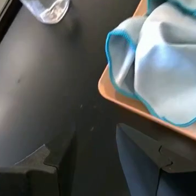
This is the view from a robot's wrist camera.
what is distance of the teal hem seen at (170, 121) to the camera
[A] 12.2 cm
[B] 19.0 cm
B
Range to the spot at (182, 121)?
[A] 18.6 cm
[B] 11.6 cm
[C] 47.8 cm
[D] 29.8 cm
A
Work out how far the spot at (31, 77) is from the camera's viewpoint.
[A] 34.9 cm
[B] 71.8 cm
A
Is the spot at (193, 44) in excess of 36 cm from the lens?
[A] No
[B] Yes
A
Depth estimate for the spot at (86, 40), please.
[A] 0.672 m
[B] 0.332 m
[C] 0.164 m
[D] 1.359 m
B
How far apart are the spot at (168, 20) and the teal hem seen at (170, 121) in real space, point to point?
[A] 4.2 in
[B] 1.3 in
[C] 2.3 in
A
